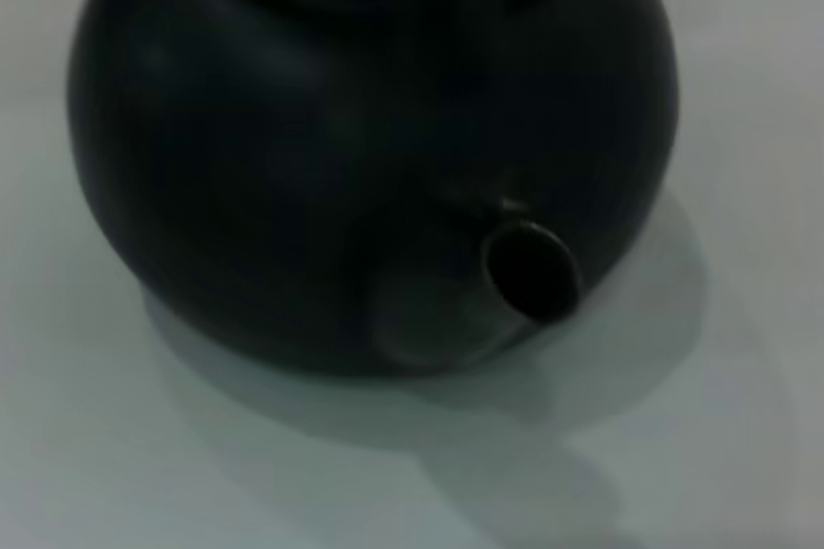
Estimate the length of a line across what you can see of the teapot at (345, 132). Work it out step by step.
Real size ≈ 12.7 cm
Edges: (72, 132), (675, 132)
Size in the image = 675 − 72 = 603 px
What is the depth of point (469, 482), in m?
0.27
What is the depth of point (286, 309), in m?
0.25
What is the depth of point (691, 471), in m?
0.28
